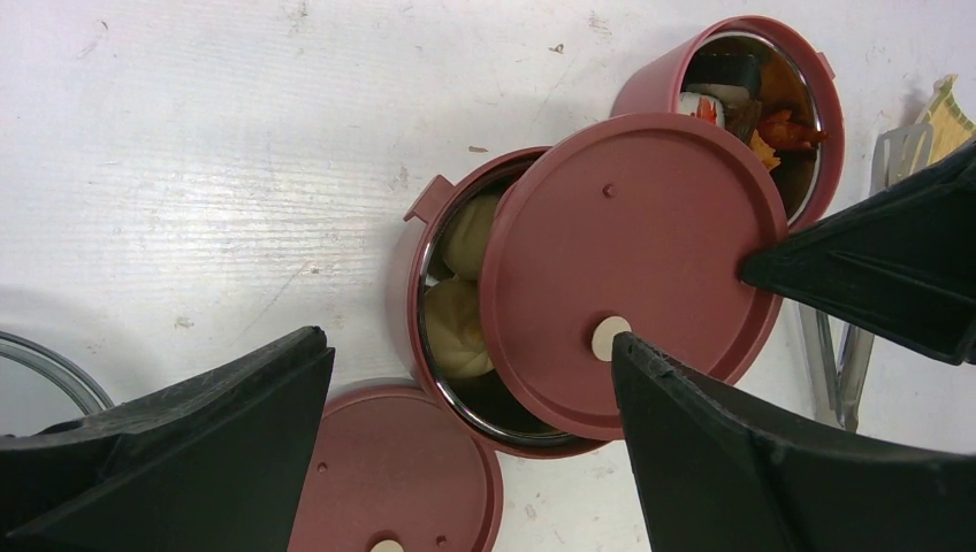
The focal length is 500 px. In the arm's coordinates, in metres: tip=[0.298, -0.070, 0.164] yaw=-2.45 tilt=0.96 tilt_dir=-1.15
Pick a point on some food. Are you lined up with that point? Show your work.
Food: pixel (452, 313)
Going straight down, the gripper lands at: (419, 324)
Gap right in the image ≈ 0.030 m
Gap up in the image ≈ 0.002 m
Image right, in the arm's axes = (cos(yaw), sin(yaw)) = (cos(-2.45), sin(-2.45)) = (-0.770, -0.638)
Image up, in the arm's axes = (-sin(yaw), cos(yaw)) = (0.638, -0.770)
Move = gap right * image right + gap up * image up = 0.030 * (-0.770, -0.638) + 0.002 * (0.638, -0.770) = (-0.022, -0.021) m
Goal = tip + move = (0.298, -0.070) + (-0.022, -0.021) = (0.276, -0.091) m
Distance to move = sqrt((-0.022)^2 + (-0.021)^2) = 0.030 m
Lined up (within 0.02 m)? 0.030 >= 0.02, so no
